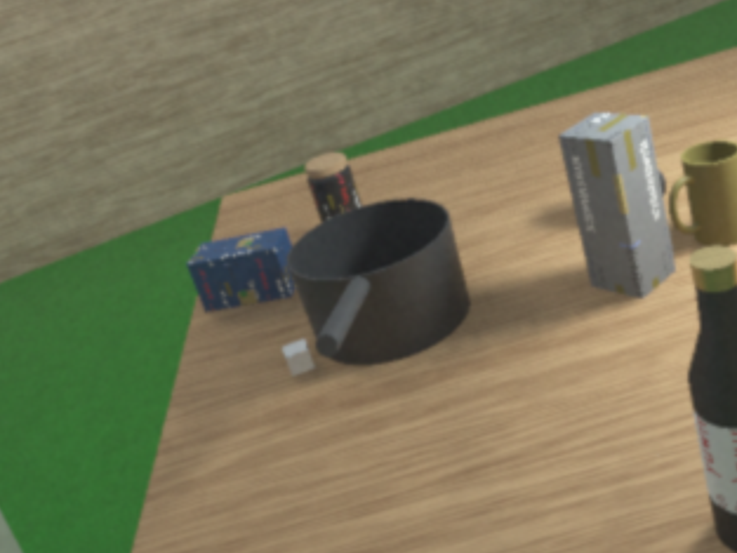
Camera distance of the mug @ (x=714, y=194) (mm)? Just the number.

1007

How much more distant than the spot at (x=441, y=323) is the spot at (x=481, y=245) (mm)? Just the number.

189

What distance is the pot @ (x=396, y=295) from the camera at (mm)? Just the number.

992

Kindly provide the distance between the pot @ (x=396, y=295) and the box @ (x=618, y=203). Use mm. Just the number.

258

Quick one: depth of the box @ (x=618, y=203) (mm)? Just the number.

945

What depth does the camera see the spot at (x=578, y=309) at (mm)? Just the number.

1013

